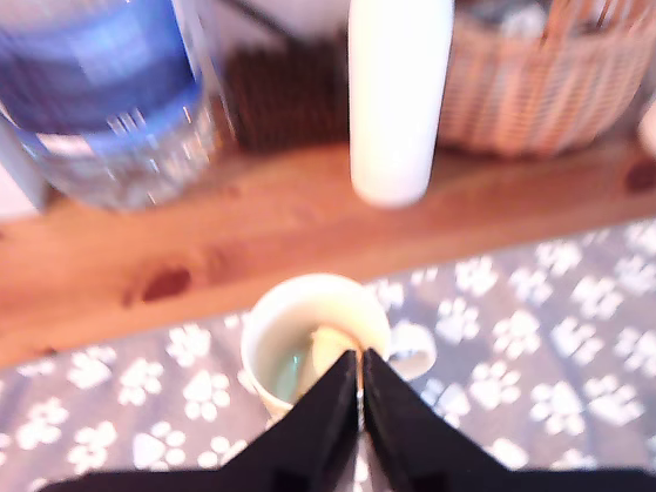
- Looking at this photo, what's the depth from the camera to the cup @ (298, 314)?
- From the lens, the cup @ (298, 314) is about 33 cm away.
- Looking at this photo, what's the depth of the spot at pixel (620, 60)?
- From the lens, the spot at pixel (620, 60) is about 38 cm away.
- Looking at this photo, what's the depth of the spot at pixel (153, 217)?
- From the lens, the spot at pixel (153, 217) is about 45 cm away.
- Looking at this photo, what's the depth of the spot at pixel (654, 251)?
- From the lens, the spot at pixel (654, 251) is about 41 cm away.
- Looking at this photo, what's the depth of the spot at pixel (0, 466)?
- From the lens, the spot at pixel (0, 466) is about 33 cm away.
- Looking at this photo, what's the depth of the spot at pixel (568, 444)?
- From the lens, the spot at pixel (568, 444) is about 32 cm away.
